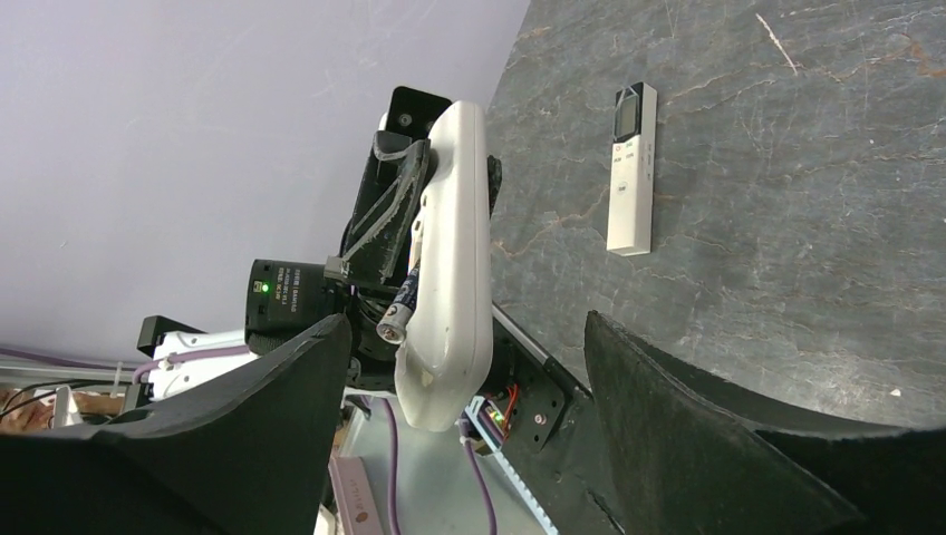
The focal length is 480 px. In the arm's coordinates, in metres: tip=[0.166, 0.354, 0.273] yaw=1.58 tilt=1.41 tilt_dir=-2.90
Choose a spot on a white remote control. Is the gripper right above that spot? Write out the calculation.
White remote control: at (452, 251)
Going straight down, the gripper lands at: (466, 324)
Gap right in the image ≈ 0.009 m, after correcting for the viewing angle (in raw pixels, the point is left of the landing spot)
Gap up in the image ≈ 0.018 m
Image right, in the arm's axes = (cos(yaw), sin(yaw)) = (cos(1.58), sin(1.58)) = (-0.009, 1.000)
Image up, in the arm's axes = (-sin(yaw), cos(yaw)) = (-1.000, -0.009)
Move = gap right · image right + gap up · image up = 0.009 · (-0.009, 1.000) + 0.018 · (-1.000, -0.009) = (-0.018, 0.009) m
Goal = tip + move = (0.166, 0.354) + (-0.018, 0.009) = (0.148, 0.363) m
Distance to move = √((-0.018)² + 0.009²) = 0.02012 m
Lined up (within 0.02 m)? 0.02012 ≥ 0.02, so no
